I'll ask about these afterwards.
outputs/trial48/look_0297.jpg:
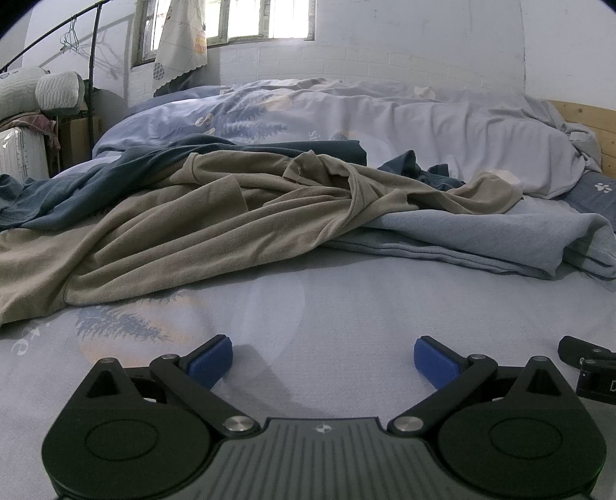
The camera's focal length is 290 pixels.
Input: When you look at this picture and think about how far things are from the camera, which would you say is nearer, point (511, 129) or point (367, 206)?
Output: Point (367, 206)
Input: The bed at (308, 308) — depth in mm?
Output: 182 mm
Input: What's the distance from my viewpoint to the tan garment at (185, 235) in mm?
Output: 200 mm
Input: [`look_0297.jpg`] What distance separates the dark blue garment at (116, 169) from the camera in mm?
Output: 215 mm
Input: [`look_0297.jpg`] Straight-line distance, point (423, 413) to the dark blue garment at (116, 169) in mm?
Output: 304 mm
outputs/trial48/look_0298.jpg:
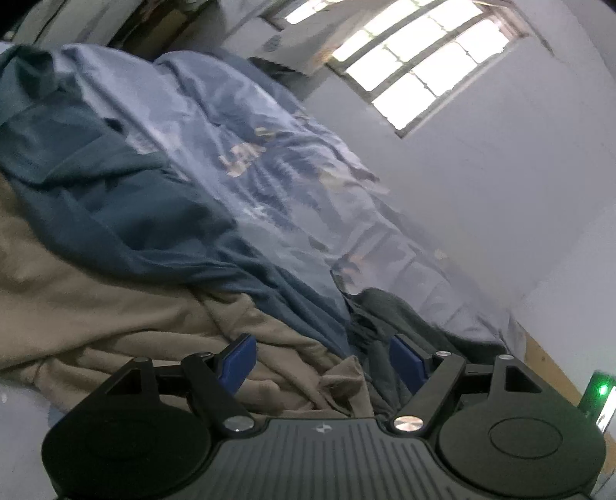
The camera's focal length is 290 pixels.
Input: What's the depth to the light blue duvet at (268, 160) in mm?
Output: 702 mm
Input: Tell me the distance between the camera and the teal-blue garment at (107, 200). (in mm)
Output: 158 mm
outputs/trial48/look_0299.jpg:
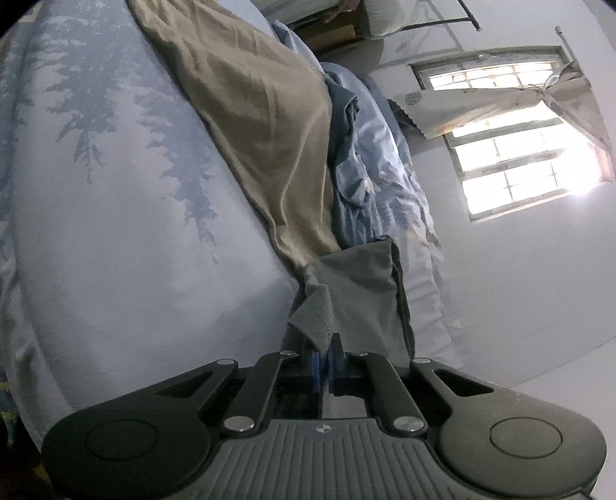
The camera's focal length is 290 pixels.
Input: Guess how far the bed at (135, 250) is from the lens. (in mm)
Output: 113 mm
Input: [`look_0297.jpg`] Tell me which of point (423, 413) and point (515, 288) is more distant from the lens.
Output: Point (515, 288)
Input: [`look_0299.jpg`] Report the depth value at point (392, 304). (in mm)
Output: 423 mm
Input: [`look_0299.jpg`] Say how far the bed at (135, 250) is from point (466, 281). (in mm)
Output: 1571 mm
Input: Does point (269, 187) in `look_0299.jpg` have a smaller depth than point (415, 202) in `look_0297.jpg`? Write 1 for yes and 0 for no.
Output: 1
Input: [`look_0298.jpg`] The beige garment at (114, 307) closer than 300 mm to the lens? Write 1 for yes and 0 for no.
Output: 1
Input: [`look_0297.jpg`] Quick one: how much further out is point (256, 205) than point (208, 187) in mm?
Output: 31 mm
